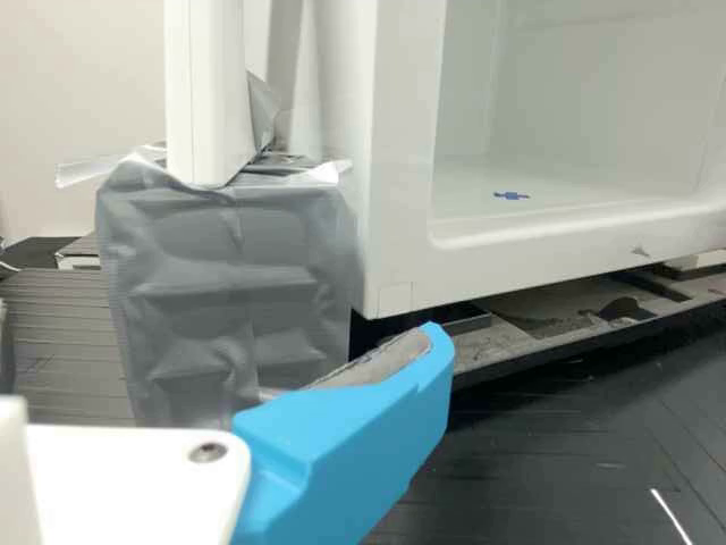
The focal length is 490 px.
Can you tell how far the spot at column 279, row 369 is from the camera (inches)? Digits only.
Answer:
8.8
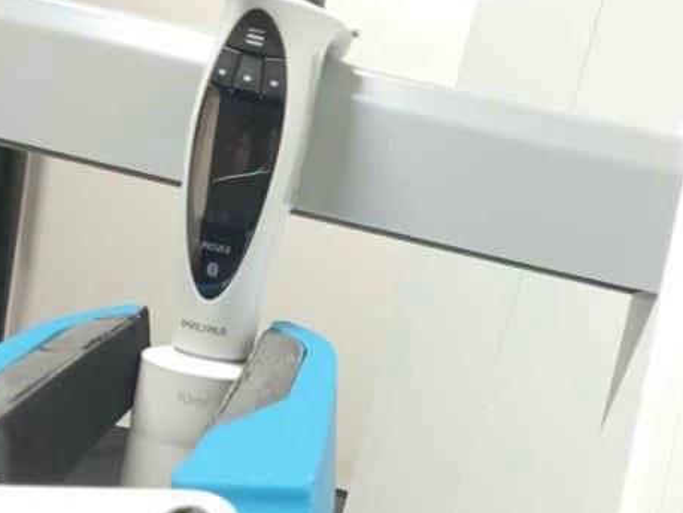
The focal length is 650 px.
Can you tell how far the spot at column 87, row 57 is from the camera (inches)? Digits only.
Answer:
8.4
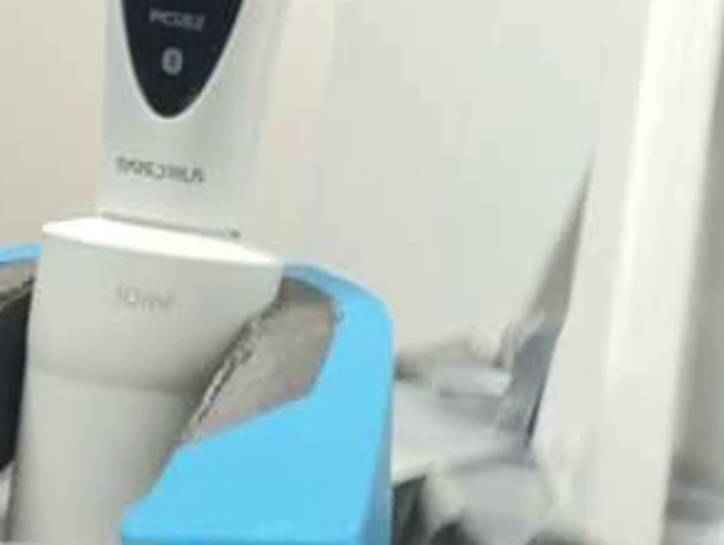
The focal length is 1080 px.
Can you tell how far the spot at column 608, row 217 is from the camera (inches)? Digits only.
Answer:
11.1
